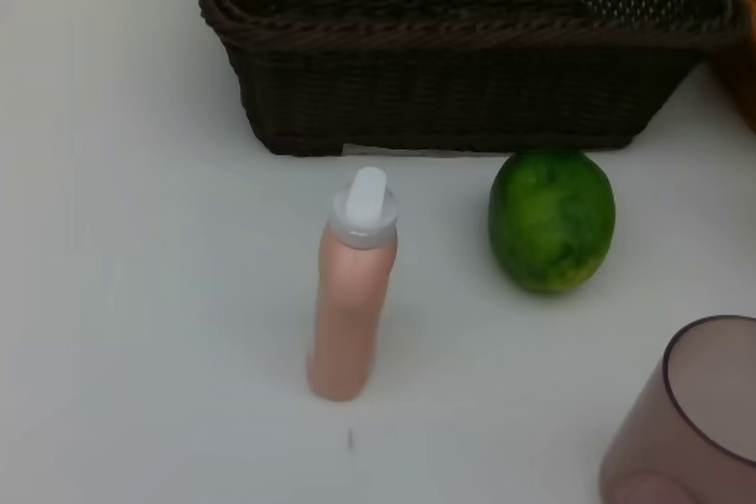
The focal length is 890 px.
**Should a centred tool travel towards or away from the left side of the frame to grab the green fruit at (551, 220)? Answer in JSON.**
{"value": "away from"}

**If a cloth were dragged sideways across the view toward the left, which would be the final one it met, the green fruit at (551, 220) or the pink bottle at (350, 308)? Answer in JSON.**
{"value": "the pink bottle"}

